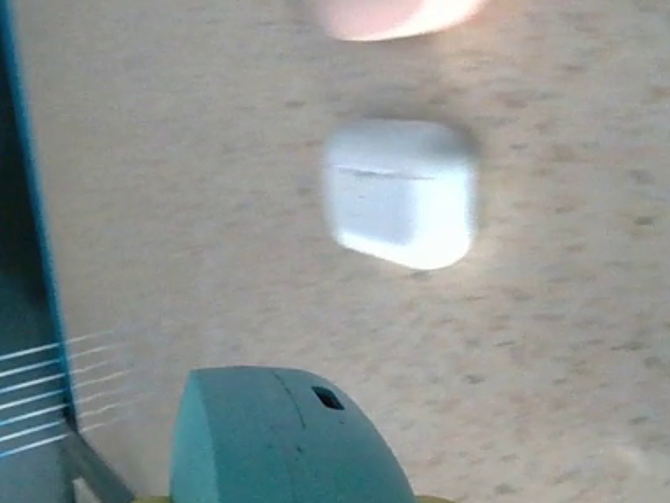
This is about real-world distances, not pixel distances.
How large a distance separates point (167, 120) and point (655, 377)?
288mm

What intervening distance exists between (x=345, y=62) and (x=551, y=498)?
16.0cm

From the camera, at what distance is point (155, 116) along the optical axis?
0.392 meters

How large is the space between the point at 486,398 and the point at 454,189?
6.9 cm

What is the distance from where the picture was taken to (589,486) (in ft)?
0.635

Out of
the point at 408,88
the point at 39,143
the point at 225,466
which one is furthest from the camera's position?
the point at 39,143

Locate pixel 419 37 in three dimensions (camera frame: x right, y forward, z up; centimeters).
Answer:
(2.6, 21.8, 6.6)

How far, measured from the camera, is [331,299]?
282mm

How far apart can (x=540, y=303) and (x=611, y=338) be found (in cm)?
2.3

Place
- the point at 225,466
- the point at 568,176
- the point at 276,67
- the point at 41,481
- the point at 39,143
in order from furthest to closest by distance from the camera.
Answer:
the point at 41,481, the point at 39,143, the point at 276,67, the point at 568,176, the point at 225,466

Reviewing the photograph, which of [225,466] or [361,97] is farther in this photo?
[361,97]

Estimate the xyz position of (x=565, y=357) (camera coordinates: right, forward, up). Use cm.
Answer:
(6.4, 19.4, -3.0)

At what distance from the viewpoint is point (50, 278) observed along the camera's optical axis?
2.421 ft

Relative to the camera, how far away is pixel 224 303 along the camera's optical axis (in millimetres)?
365

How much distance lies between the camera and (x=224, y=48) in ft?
1.039

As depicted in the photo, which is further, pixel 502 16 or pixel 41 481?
pixel 41 481

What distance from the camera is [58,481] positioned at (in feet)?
2.535

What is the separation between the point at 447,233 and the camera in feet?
0.667

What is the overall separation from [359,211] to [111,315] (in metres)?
0.369

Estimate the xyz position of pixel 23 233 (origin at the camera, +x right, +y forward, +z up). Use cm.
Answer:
(-33.3, 71.9, 2.0)

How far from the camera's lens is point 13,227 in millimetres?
711

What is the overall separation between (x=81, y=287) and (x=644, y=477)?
515mm
